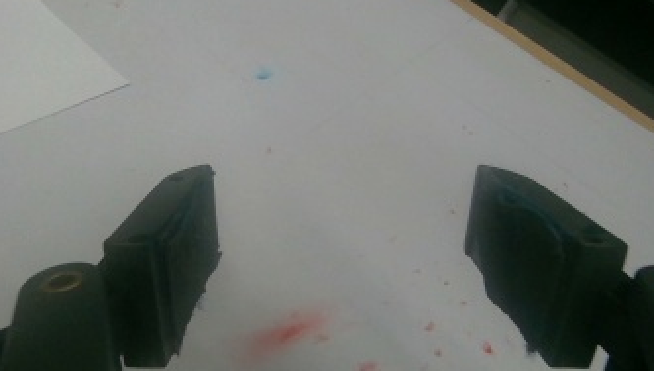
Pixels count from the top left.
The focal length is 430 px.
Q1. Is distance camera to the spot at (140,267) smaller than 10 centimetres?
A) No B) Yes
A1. B

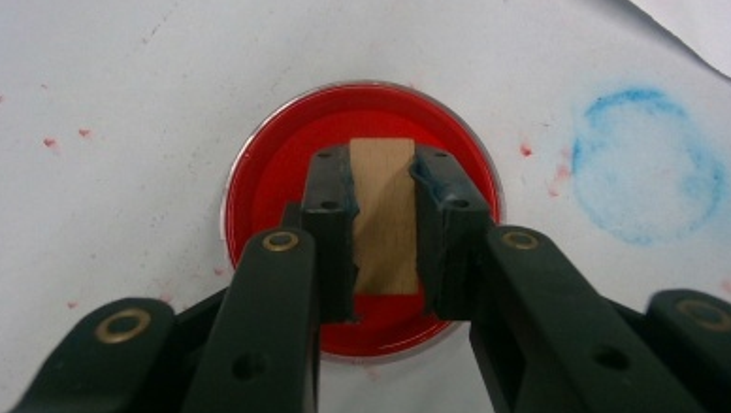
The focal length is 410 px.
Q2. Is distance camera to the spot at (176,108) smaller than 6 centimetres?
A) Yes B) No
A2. B

